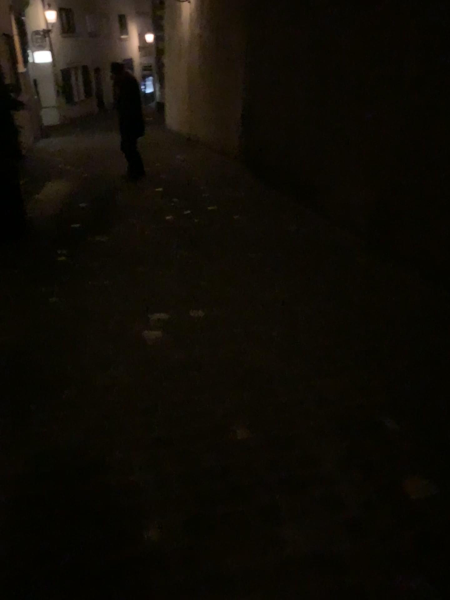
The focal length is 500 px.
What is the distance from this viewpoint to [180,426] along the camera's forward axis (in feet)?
6.73

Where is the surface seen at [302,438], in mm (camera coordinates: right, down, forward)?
(311, 575, 1978)

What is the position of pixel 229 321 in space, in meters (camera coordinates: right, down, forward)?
(0.03, 0.16, 2.94)

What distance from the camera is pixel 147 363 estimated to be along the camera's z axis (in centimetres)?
252

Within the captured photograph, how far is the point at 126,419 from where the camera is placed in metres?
2.09

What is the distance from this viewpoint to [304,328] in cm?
282

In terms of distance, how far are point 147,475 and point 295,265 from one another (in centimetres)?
229

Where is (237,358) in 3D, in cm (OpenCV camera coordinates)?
(7, 33, 255)

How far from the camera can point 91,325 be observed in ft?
9.57

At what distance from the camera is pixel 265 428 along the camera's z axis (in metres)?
2.04

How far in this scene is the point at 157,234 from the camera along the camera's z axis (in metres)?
4.52

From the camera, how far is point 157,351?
103 inches

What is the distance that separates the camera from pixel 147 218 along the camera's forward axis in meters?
4.95

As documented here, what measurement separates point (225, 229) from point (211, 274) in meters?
1.13
